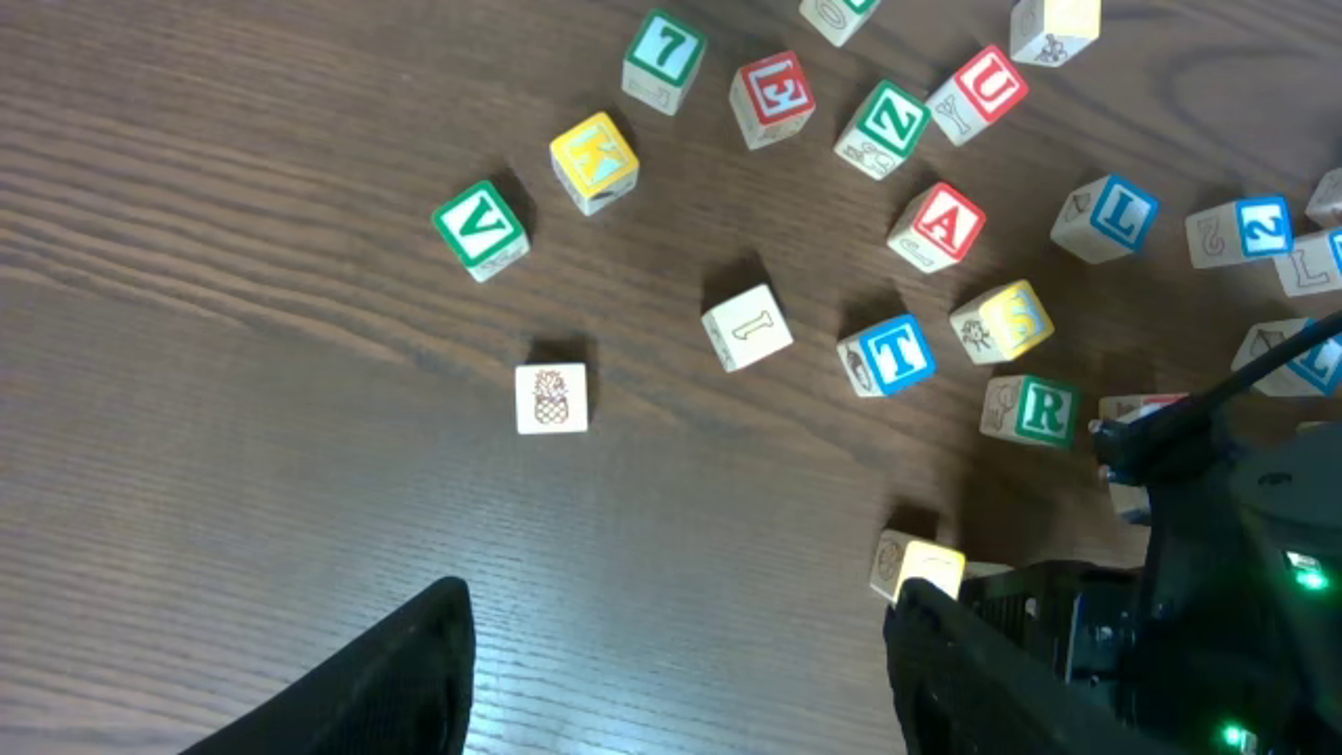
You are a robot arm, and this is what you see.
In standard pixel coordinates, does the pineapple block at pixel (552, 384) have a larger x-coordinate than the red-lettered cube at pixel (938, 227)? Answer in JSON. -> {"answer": "no"}
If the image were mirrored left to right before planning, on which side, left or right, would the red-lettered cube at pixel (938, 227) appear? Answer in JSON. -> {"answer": "left"}
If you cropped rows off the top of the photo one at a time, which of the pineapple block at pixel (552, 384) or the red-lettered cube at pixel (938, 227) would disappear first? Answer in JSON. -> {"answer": "the red-lettered cube"}
